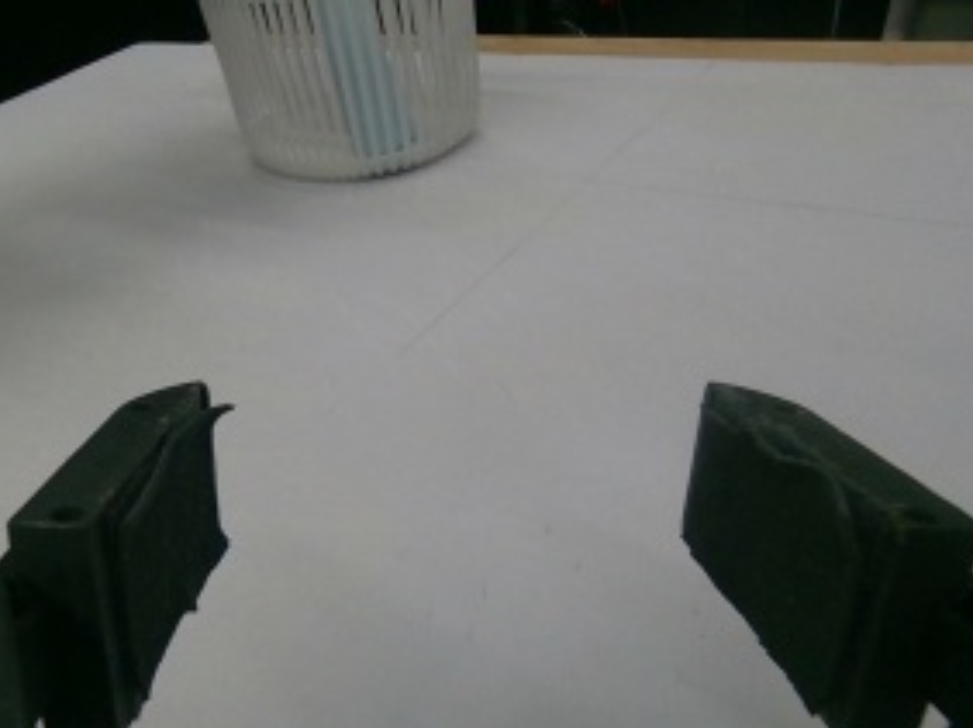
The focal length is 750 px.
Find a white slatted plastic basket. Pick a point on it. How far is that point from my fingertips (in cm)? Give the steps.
Where the fingertips would meet: pixel (450, 471), depth ≈ 11.2 cm
White slatted plastic basket: pixel (350, 70), depth ≈ 31.3 cm
Forward = object depth - fingertip depth = 31.3 - 11.2 = 20.1 cm
Right of the fingertips ≈ -2.6 cm
Down from the fingertips ≈ -15.3 cm
Straight-line distance = √(forward² + right² + down²) = √(20.1² + (-2.6)² + (-15.3)²) = 25.4 cm
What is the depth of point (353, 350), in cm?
24.9
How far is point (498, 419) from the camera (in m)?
0.210
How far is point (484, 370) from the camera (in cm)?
22.8
